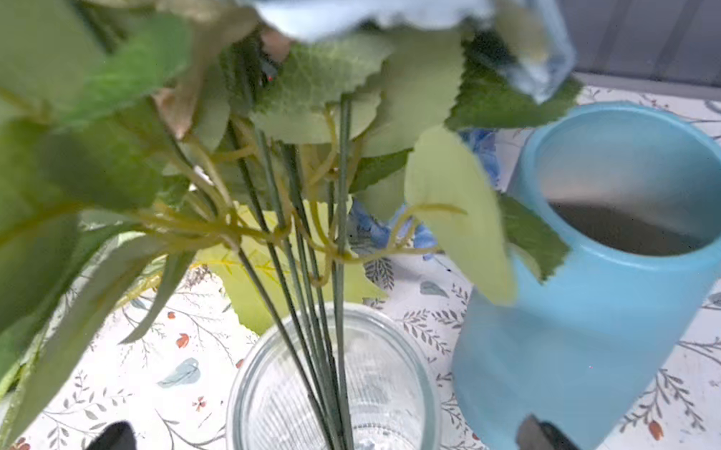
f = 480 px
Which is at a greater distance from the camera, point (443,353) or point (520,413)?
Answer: point (443,353)
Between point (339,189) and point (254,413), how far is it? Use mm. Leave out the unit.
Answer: 82
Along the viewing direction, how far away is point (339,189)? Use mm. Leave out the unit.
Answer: 136
